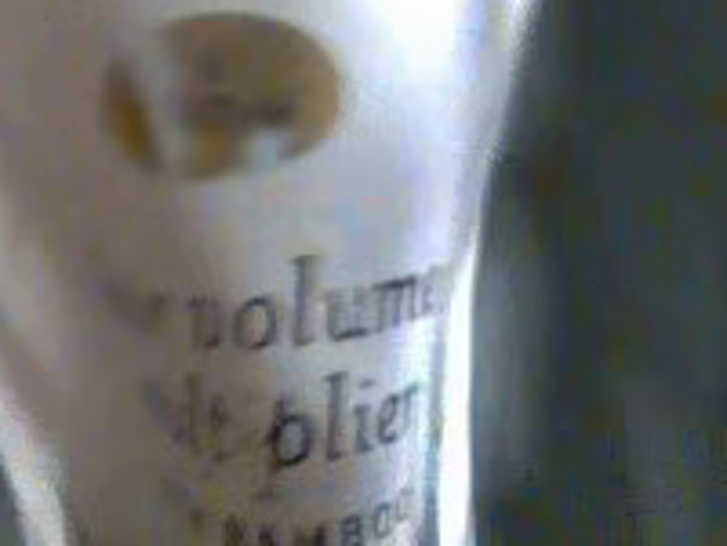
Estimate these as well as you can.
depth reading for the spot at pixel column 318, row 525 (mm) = 77
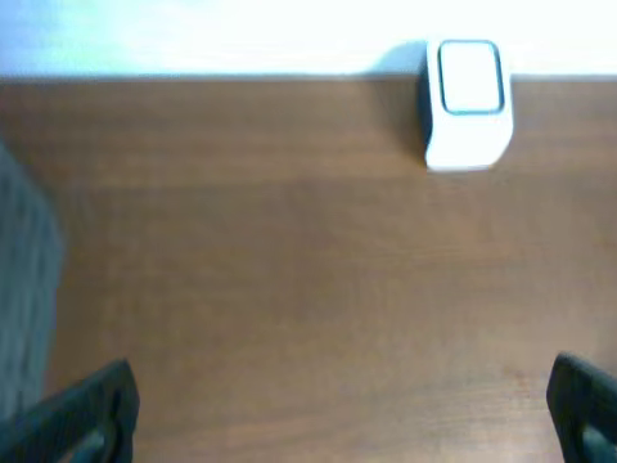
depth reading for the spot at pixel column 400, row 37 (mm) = 485
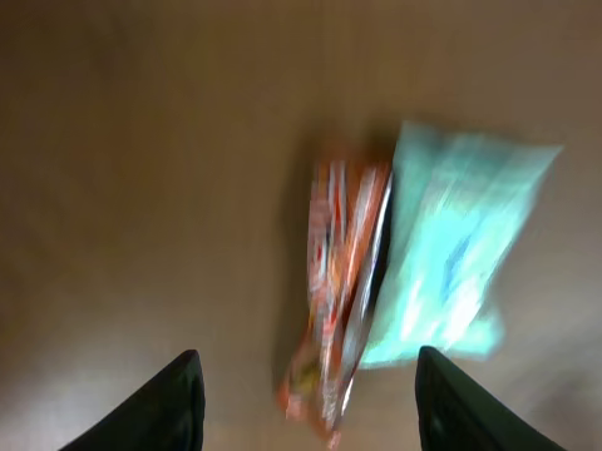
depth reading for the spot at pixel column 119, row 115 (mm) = 242
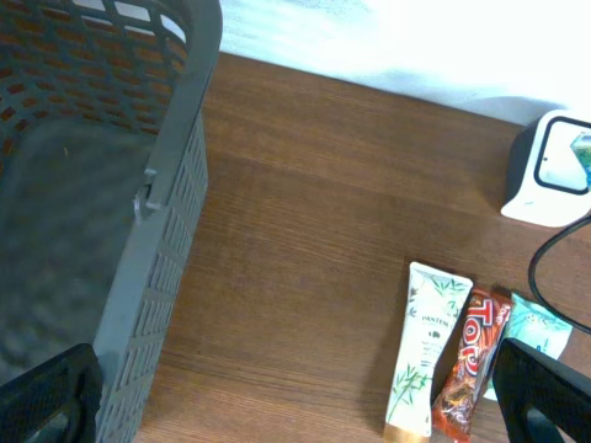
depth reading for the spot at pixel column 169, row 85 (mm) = 380
